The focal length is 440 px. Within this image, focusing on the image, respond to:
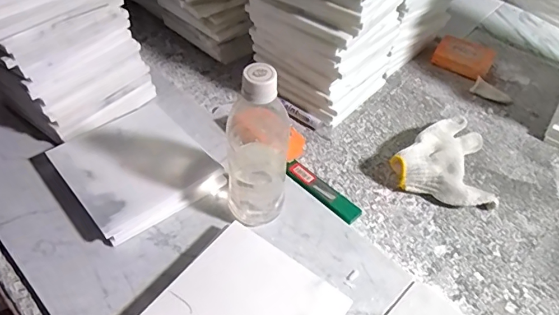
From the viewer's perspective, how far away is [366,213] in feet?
1.836

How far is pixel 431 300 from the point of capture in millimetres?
470

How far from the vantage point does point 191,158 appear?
0.549 meters

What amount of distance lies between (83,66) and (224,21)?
0.230 meters

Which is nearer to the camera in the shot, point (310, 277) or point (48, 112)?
point (310, 277)

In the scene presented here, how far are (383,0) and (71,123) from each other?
42.5cm

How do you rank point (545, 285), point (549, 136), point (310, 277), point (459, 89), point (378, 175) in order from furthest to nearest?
point (459, 89) > point (549, 136) > point (378, 175) > point (545, 285) > point (310, 277)

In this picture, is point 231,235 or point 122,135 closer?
point 231,235

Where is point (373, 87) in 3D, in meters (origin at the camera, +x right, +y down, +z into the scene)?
(0.148, -0.111, 0.701)

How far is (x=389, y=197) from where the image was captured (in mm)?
579

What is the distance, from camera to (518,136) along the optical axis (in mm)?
675

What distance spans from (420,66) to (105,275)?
602mm

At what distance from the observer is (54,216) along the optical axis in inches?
20.38

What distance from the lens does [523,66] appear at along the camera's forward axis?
78.7 centimetres

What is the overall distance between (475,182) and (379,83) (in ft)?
0.718

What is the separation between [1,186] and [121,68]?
0.691 feet

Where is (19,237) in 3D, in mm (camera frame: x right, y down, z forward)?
(-291, 90, 496)

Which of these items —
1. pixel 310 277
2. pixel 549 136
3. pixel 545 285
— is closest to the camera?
pixel 310 277

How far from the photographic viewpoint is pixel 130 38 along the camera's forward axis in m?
0.593

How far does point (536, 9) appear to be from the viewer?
0.875 metres

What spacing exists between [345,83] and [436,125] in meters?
0.137

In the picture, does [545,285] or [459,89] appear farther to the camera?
[459,89]

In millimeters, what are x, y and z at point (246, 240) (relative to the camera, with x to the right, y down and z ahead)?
(-36, 89, 473)
